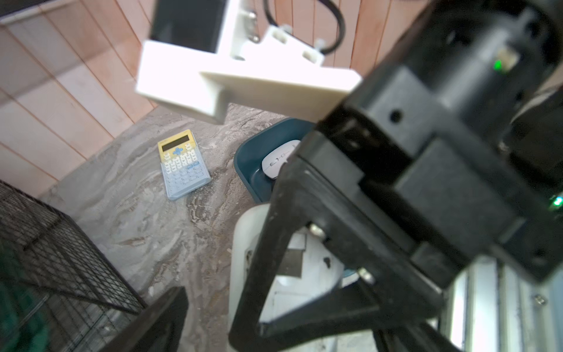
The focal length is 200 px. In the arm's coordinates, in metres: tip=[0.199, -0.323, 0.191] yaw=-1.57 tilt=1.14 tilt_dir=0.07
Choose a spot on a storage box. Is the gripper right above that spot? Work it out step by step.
Storage box: at (252, 148)
Where the gripper would land: (298, 322)
Error right in the picture: about -0.061 m
Error up in the picture: about 0.234 m
Picture right, in the arm's axes = (cos(yaw), sin(yaw)) = (cos(-1.57), sin(-1.57)) = (0.001, -1.000)
Picture up, in the arm's axes = (-sin(yaw), cos(yaw)) = (1.000, 0.001)
Move = error right * picture right + error up * picture up = -0.061 * (0.001, -1.000) + 0.234 * (1.000, 0.001) = (0.234, 0.061) m
Target = tip + move = (0.199, -0.323) + (0.234, 0.061) = (0.433, -0.262) m
Length of the move = sqrt(0.234^2 + 0.061^2) = 0.242 m
Lined up (within 0.02 m)? 0.242 >= 0.02, so no
